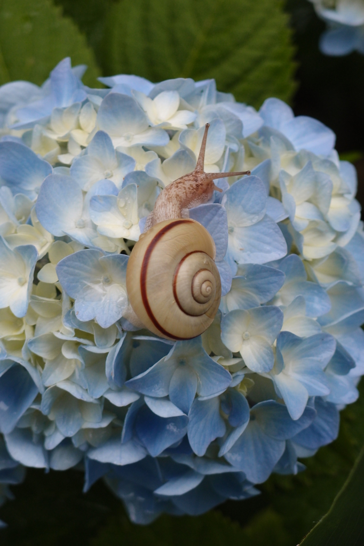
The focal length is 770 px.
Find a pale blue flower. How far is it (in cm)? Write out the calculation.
Pixel: (183, 375)
Endpoints: (126, 384), (225, 369)
Size in pixels = √((225 − 126)² + (384 − 369)²) = 100 px
Physical size ≈ 2.9 cm
Depth = focal length × physical size ÷ size in pixels = 770 × 2.9 ÷ 100 = 22.3 cm
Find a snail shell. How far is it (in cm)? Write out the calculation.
Pixel: (174, 279)
Endpoints: (172, 221), (176, 338)
Size in pixels = √((176 − 172)² + (338 − 221)²) = 117 px
Physical size ≈ 3.4 cm
Depth = focal length × physical size ÷ size in pixels = 770 × 3.4 ÷ 117 = 22.4 cm
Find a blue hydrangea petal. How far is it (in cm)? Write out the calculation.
Pixel: (255, 453)
Endpoints: (252, 482), (255, 422)
Size in pixels = √((255 − 252)² + (482 − 422)²) = 60 px
Physical size ≈ 1.9 cm
Depth = focal length × physical size ÷ size in pixels = 770 × 1.9 ÷ 60 = 24.4 cm
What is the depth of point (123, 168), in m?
0.235
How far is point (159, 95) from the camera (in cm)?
25.2
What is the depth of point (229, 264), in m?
0.229
